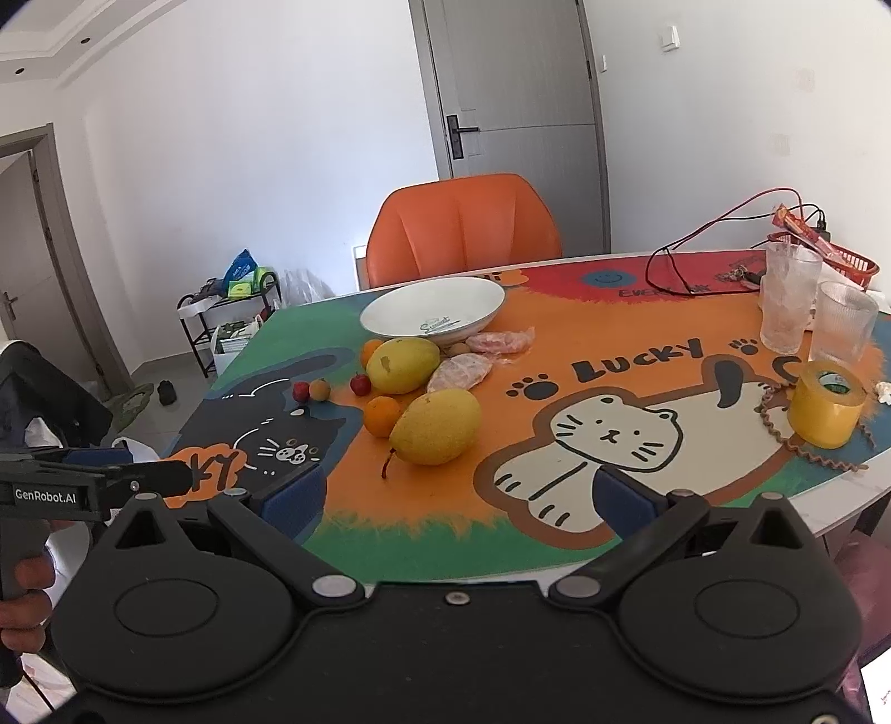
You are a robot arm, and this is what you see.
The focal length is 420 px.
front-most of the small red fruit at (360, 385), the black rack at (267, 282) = the small red fruit
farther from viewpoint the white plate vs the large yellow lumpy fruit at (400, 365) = the white plate
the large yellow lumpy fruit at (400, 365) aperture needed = 7.5cm
